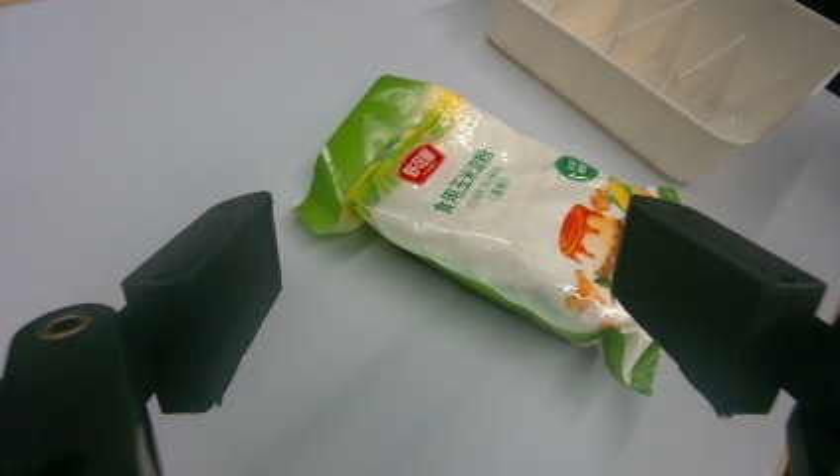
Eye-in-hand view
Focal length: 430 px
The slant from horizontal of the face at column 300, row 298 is 0 degrees.
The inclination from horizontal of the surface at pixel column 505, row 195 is 15 degrees.
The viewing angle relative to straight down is 36 degrees.
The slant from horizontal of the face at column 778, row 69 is 86 degrees.
